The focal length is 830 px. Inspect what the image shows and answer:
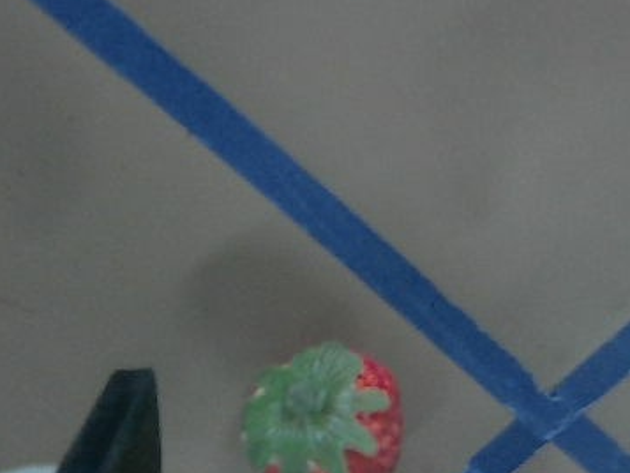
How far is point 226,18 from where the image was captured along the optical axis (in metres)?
0.15

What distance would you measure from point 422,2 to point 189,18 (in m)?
0.04

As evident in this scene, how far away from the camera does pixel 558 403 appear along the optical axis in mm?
183

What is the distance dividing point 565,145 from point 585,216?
16mm

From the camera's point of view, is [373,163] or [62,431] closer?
[373,163]

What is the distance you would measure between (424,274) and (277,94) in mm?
48

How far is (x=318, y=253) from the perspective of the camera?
17.1 centimetres

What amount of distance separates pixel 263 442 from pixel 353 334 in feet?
0.10

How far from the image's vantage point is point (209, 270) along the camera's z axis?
172mm

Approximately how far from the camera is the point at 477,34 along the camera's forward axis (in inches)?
6.12

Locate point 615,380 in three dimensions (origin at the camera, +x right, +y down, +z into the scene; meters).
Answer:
(0.066, 0.031, 0.181)

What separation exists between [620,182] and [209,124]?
0.08 m

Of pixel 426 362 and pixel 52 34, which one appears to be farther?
pixel 426 362

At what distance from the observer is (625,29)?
0.508ft

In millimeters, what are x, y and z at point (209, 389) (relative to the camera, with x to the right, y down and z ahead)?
(-23, 33, 182)

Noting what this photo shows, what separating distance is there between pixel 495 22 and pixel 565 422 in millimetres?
90

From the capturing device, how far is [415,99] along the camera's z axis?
160 mm

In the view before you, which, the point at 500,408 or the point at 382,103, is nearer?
the point at 382,103

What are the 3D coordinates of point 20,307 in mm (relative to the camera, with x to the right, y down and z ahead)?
(-62, 15, 175)

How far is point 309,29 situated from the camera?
0.510ft

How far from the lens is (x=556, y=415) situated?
18.4 cm
